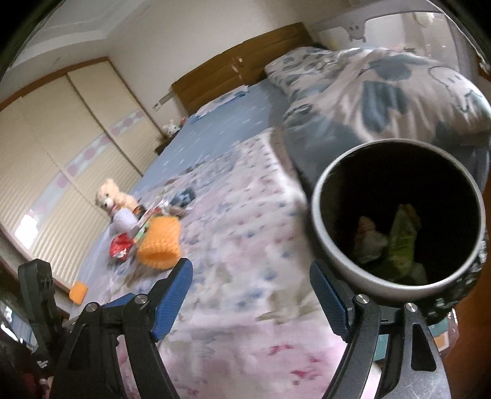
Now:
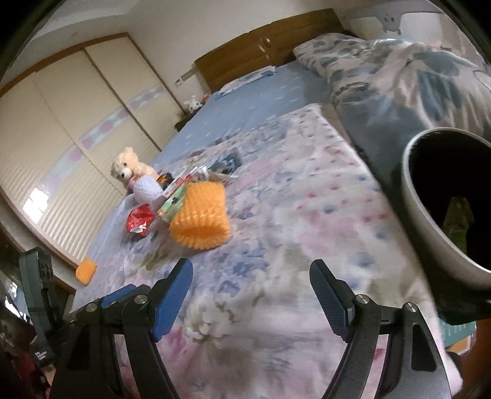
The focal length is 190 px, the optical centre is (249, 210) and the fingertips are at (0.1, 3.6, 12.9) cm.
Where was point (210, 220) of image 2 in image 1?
[163, 247]
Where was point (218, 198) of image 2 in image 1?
[171, 230]
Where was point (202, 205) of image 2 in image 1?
[158, 235]
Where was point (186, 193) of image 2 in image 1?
[150, 226]
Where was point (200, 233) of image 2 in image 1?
[160, 257]
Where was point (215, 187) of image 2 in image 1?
[170, 220]
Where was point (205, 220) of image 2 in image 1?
[160, 248]
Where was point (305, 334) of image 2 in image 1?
[224, 329]
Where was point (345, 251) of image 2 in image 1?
[257, 268]
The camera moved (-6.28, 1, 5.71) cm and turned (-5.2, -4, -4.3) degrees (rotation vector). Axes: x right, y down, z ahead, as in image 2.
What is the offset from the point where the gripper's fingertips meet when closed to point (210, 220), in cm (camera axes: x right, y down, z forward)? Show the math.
Match in image 1: (163, 247)
Lens distortion: too large to triangulate
Depth by eye ≈ 19.1 cm
Right of the camera = (x - centre x) × depth / focal length = (210 - 249) × 19.1 / 190 = -3.9 cm
Down from the camera = (y - centre y) × depth / focal length = (220 - 210) × 19.1 / 190 = 1.0 cm
Offset = (right, down, depth) - fingertips = (-3.9, 1.0, 19.1) - (0.1, 3.6, 12.9) = (-4.0, -2.6, 6.2) cm
Is that point where the fingertips would close? no
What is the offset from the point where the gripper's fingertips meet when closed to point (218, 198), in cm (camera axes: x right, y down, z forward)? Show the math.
Match in image 1: (171, 230)
Lens distortion: too large to triangulate
Depth by eye ≈ 21.8 cm
Right of the camera = (x - centre x) × depth / focal length = (218 - 249) × 21.8 / 190 = -3.6 cm
Down from the camera = (y - centre y) × depth / focal length = (198 - 210) × 21.8 / 190 = -1.4 cm
Offset = (right, down, depth) - fingertips = (-3.6, -1.4, 21.8) - (0.1, 3.6, 12.9) = (-3.7, -5.0, 8.9) cm
Is that point where the fingertips would close? no
